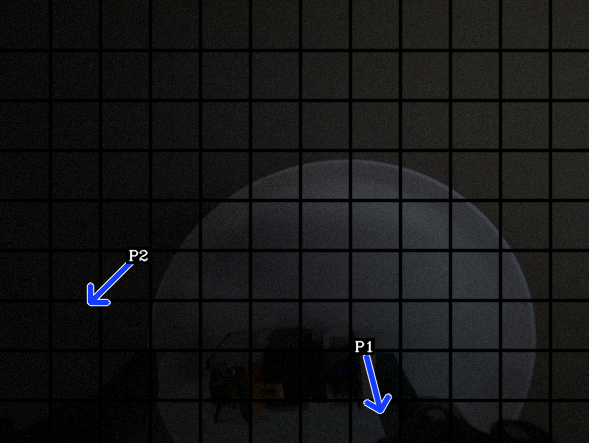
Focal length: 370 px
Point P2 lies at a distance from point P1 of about 150 mm.
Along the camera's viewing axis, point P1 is 139 mm out.
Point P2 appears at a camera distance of 190 mm.
